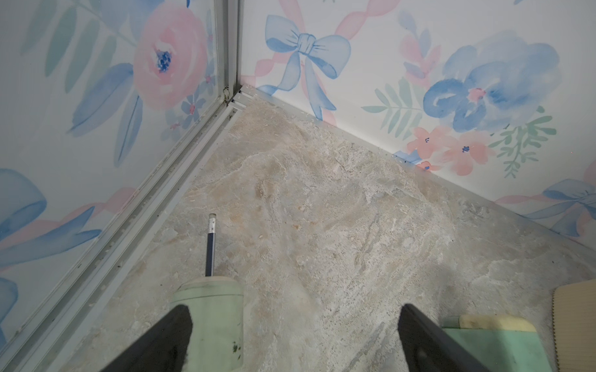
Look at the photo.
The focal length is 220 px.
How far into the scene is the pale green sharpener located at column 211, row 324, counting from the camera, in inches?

6.0 in

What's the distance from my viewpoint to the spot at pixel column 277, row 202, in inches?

12.3 in

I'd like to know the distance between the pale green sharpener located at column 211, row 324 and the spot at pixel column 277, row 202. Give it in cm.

17.6 cm

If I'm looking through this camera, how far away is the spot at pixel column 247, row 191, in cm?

30.8 cm

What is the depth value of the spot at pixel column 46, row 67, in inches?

6.3 in

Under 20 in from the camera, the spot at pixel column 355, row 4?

yes

